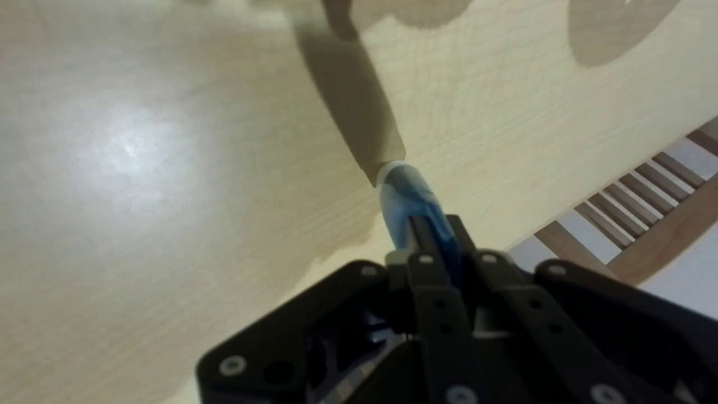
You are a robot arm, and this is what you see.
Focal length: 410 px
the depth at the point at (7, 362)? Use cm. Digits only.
19.2
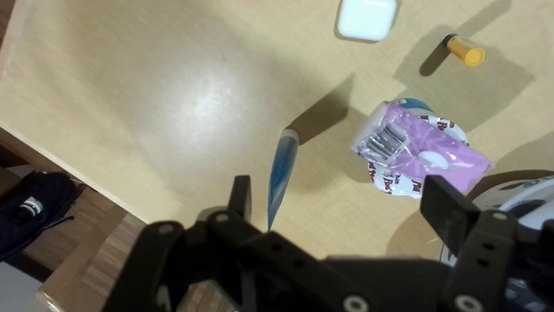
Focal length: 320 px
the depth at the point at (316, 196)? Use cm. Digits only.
46.4
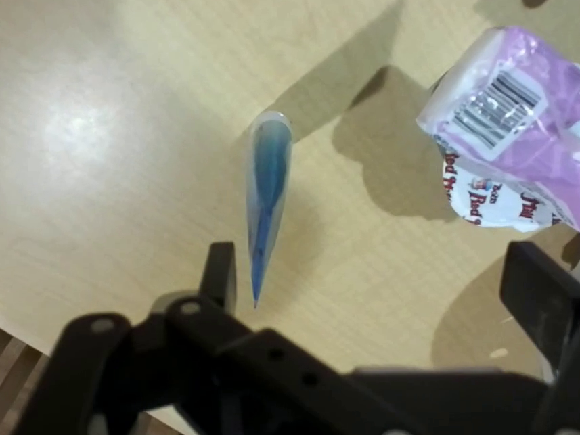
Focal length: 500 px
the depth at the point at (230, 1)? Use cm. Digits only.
29.7
